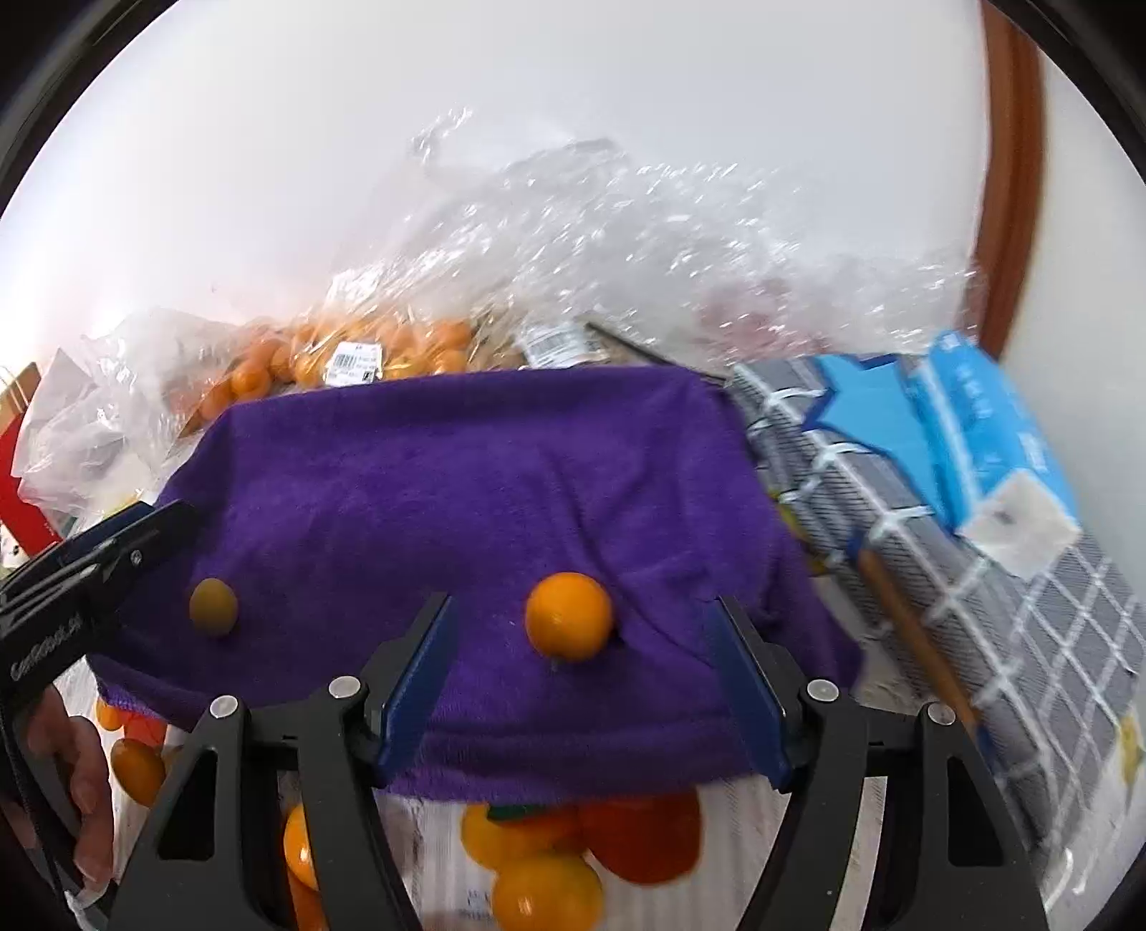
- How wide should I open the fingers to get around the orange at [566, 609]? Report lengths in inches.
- 1.2 in
